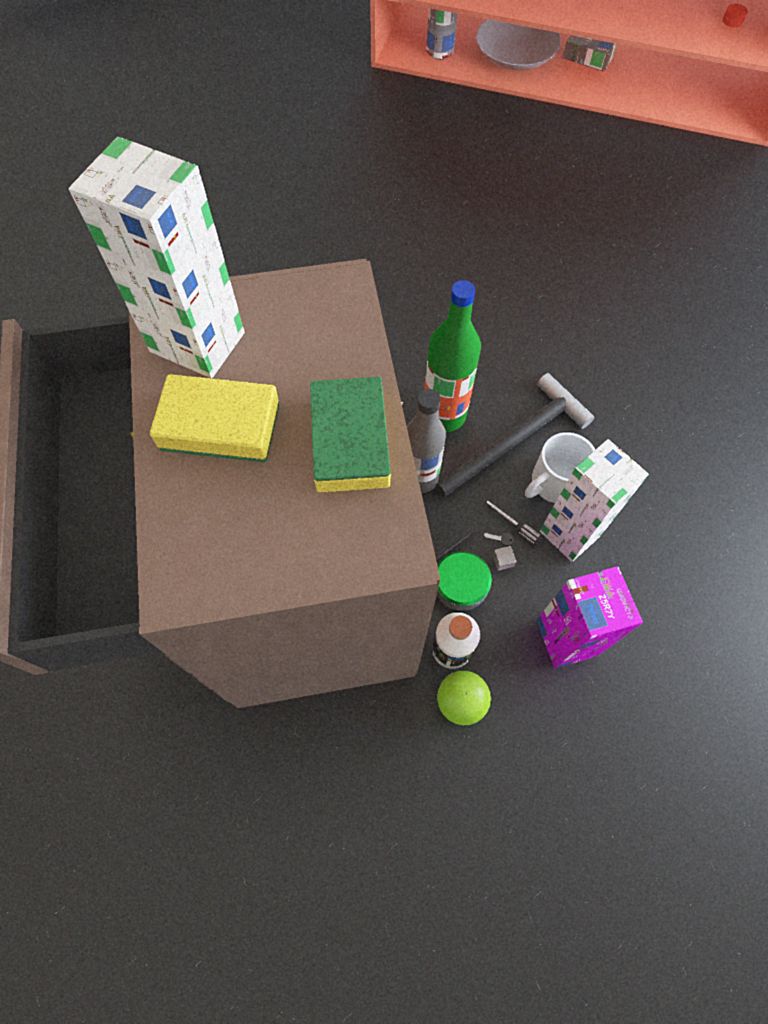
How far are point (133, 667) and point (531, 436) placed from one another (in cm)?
72.5

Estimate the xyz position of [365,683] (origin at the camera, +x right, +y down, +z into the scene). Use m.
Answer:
(-0.026, 0.244, 0.971)

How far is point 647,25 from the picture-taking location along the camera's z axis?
1360mm

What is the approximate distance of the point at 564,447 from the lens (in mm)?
1098

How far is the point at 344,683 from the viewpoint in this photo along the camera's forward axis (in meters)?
0.942

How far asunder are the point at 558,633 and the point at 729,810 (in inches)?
12.83

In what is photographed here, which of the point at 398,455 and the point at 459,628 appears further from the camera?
the point at 459,628

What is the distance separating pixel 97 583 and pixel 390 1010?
0.623 m

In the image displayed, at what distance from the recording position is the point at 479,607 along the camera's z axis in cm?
103.1

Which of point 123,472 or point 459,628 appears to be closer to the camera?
point 123,472

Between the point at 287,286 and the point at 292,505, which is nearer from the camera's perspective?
the point at 292,505

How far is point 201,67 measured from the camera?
1.538 meters

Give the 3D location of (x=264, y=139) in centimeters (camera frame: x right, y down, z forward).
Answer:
(-25.3, -78.7, 144.4)

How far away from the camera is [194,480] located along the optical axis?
634mm

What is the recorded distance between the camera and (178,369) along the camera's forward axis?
2.244 ft

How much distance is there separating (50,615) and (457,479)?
0.631 m

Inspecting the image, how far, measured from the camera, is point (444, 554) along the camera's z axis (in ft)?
3.461
